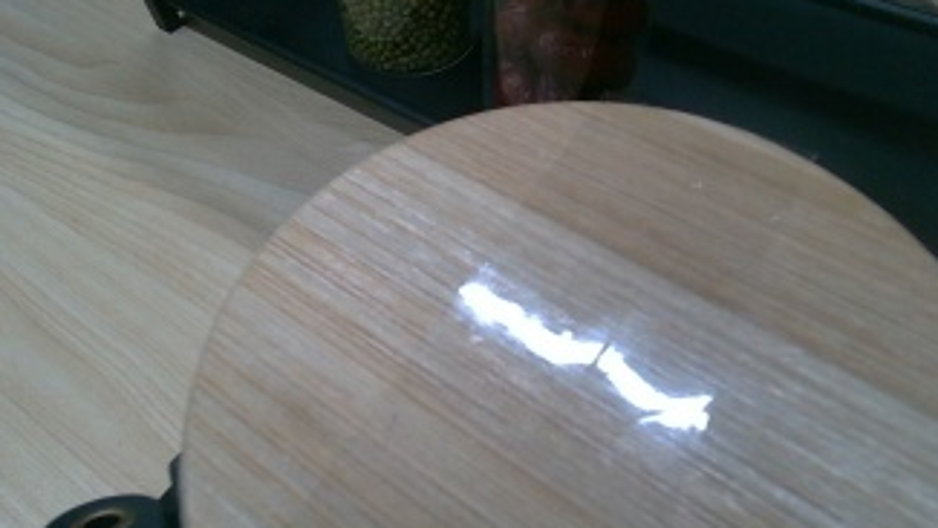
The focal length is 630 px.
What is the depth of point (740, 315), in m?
0.070
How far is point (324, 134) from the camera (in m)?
0.299
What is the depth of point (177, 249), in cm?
26.4
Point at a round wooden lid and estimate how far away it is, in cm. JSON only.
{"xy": [610, 434], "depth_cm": 6.5}
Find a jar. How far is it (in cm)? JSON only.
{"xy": [405, 24], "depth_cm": 28.1}
